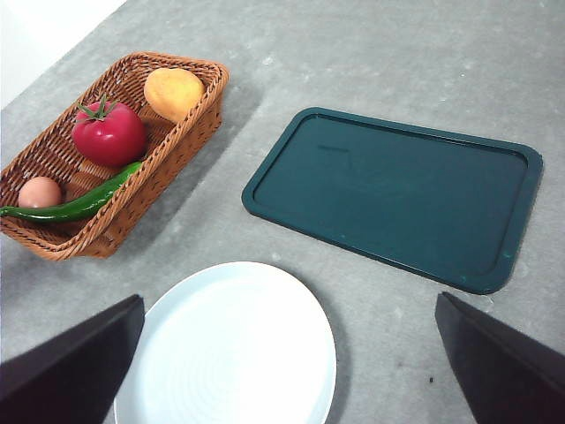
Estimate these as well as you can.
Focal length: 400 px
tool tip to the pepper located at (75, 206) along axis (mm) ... 308
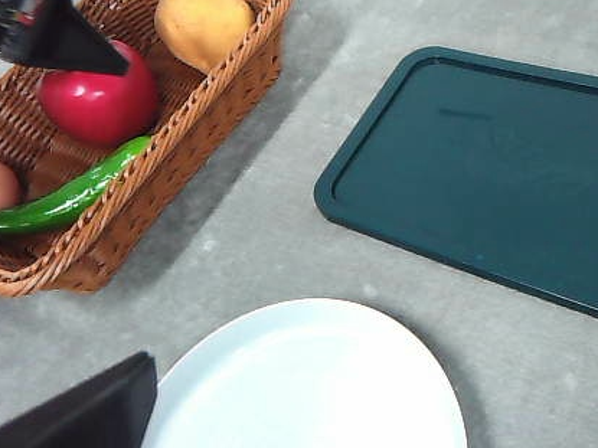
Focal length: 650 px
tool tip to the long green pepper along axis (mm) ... 311
